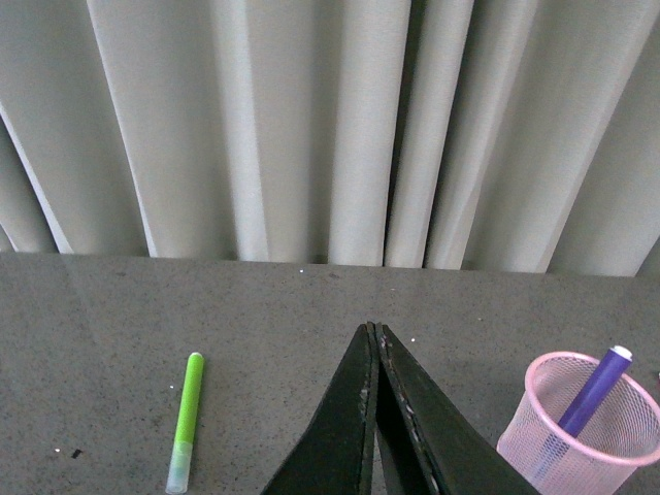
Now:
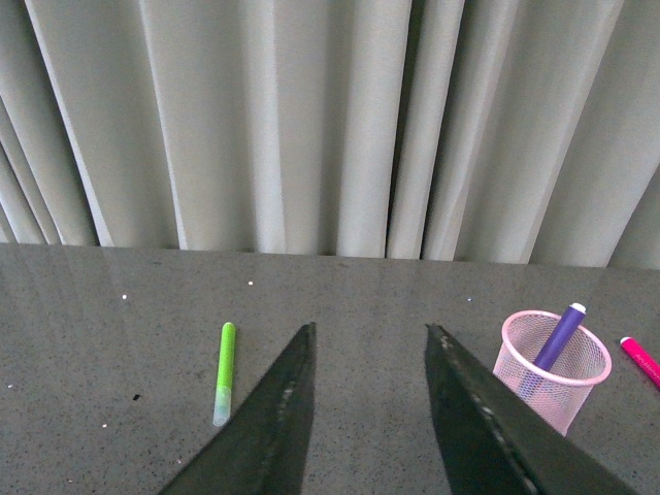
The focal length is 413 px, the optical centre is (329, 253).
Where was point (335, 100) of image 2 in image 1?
[324, 85]
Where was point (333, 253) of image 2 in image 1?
[324, 260]
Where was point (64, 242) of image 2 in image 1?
[17, 249]
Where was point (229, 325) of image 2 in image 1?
[196, 355]
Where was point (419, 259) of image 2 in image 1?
[421, 268]
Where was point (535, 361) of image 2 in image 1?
[565, 415]
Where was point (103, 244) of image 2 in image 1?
[62, 251]
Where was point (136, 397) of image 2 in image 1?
[76, 454]
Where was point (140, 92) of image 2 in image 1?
[93, 76]
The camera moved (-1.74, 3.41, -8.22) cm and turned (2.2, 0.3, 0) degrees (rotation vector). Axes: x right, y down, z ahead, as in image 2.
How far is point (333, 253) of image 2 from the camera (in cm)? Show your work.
Match in image 1: (324, 260)
Lens distortion: small
With the camera's turn undone = (324, 260) rotated by (-2.2, -0.3, 0) degrees = (322, 276)
Shift in y = 276 − 253 = 23 px
Pixels from centre = 276 − 253 = 23 px
Depth = (focal length × move down − pixels from centre × move ahead) ÷ shift = (413 × 3.41 − 23 × (-8.22)) ÷ 23 = (1408.33 − (-189.06)) ÷ 23 = 1597.39 ÷ 23 = 69.5 cm
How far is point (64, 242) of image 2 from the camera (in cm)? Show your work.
Match in image 1: (17, 249)
Lens distortion: small
With the camera's turn undone = (17, 249) rotated by (-2.2, -0.3, 0) degrees = (13, 265)
Shift in x = 13 − 64 = -51 px
Pixels from centre = 13 − 329 = -316 px
Depth = (focal length × move right − pixels from centre × move ahead) ÷ shift = (413 × (-1.74) − (-316) × (-8.22)) ÷ (-51) = (-718.62 − 2597.52) ÷ (-51) = -3316.14 ÷ (-51) = 65.0 cm
